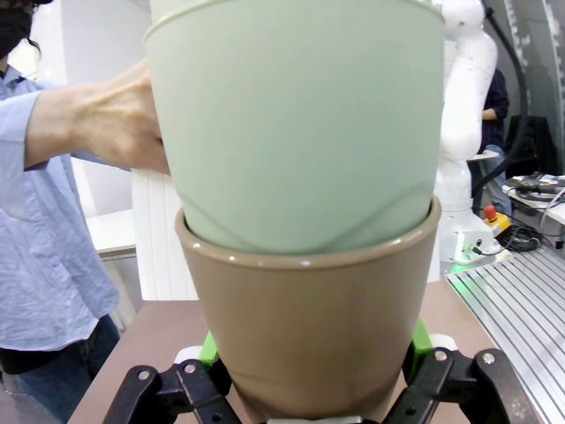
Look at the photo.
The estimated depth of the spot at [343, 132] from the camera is 58 mm.
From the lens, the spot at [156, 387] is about 87 mm away.
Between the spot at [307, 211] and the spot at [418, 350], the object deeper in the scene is the spot at [418, 350].
